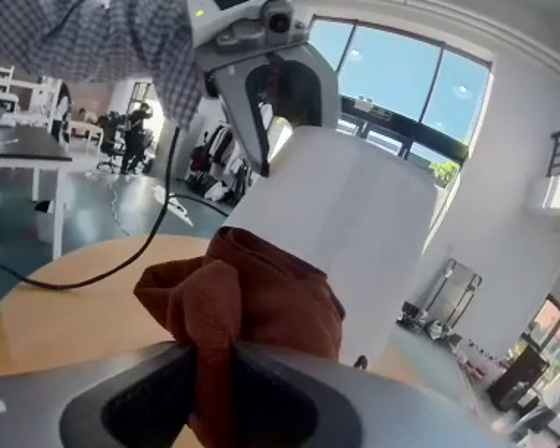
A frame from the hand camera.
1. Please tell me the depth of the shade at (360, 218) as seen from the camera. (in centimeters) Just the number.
15.1
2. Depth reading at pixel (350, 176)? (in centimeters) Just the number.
15.4
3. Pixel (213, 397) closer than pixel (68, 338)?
yes
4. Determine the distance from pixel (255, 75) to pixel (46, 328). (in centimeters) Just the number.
43.2
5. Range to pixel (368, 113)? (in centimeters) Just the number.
351.3
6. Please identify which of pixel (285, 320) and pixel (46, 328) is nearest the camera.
pixel (285, 320)
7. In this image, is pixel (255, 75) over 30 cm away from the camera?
no
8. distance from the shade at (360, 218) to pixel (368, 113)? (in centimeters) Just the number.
407.1
